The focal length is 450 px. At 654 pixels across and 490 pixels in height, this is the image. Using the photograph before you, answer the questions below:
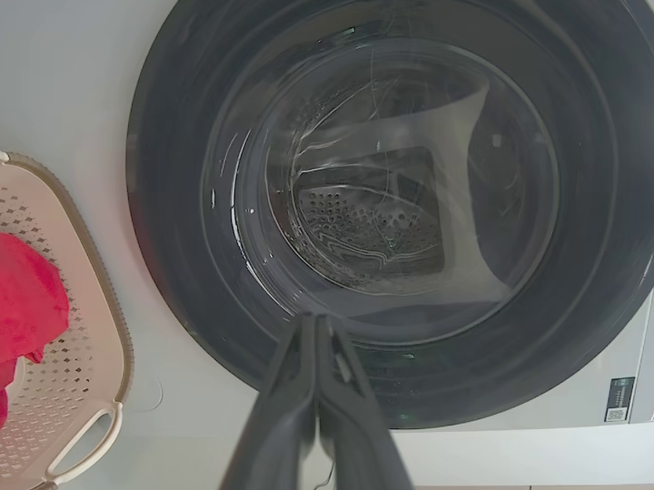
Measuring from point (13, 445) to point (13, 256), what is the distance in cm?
18.0

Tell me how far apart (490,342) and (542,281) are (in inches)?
2.91

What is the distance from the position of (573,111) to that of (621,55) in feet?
0.183

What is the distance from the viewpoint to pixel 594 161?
1.206ft

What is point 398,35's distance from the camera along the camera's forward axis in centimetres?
36.2

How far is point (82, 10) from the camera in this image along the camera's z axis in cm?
35.9

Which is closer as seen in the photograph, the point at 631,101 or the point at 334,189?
the point at 631,101

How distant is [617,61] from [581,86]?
0.096 ft

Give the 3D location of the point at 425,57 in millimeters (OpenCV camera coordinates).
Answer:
(83, -156, 375)

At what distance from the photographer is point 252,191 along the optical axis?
445 millimetres

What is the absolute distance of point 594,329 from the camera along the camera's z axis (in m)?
0.390

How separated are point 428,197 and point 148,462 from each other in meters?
0.637

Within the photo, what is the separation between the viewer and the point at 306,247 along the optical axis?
1.565 feet

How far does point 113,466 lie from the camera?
630 mm

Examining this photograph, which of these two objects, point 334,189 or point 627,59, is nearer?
point 627,59

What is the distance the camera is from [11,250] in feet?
1.314

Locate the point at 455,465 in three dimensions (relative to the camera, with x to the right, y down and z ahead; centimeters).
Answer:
(85.9, 147.4, 294.7)

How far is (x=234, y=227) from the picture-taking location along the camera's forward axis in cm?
42.9

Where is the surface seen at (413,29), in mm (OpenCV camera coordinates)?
(70, -171, 355)
